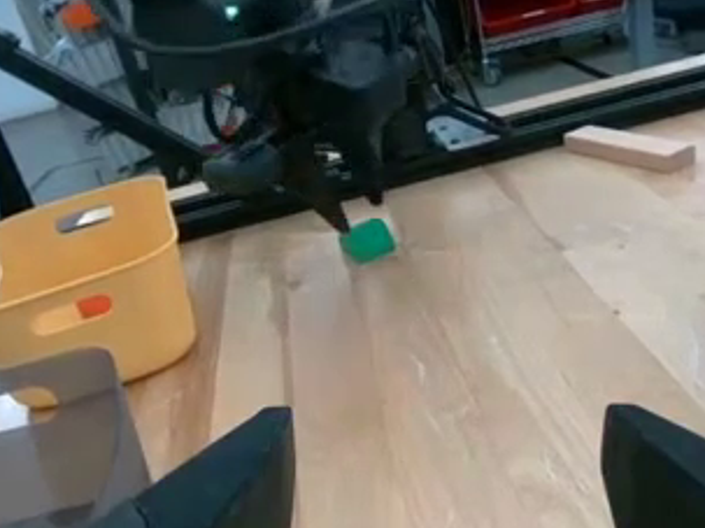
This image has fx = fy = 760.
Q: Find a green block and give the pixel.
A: x=368, y=236
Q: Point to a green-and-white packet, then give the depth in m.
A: I can't see the green-and-white packet here.
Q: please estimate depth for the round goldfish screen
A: I can't spot any round goldfish screen.
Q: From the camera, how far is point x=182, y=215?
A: Roughly 0.690 m
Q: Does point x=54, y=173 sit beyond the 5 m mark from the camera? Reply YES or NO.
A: NO
